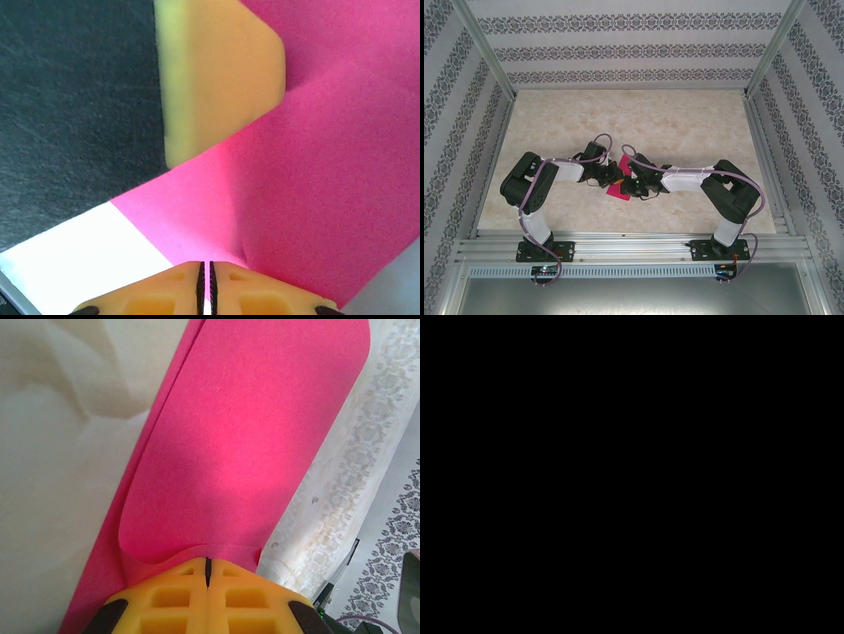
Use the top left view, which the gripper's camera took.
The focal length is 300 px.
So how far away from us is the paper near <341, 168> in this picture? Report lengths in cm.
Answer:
The camera is 7.4 cm from the paper near <341, 168>.
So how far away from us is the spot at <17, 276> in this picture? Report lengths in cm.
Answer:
The camera is 25.6 cm from the spot at <17, 276>.
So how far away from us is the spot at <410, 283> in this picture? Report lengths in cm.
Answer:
The camera is 7.2 cm from the spot at <410, 283>.
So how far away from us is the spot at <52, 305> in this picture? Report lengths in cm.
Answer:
The camera is 22.0 cm from the spot at <52, 305>.
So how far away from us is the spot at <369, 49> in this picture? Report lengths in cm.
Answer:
The camera is 6.5 cm from the spot at <369, 49>.
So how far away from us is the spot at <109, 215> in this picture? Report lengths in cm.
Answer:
The camera is 14.2 cm from the spot at <109, 215>.
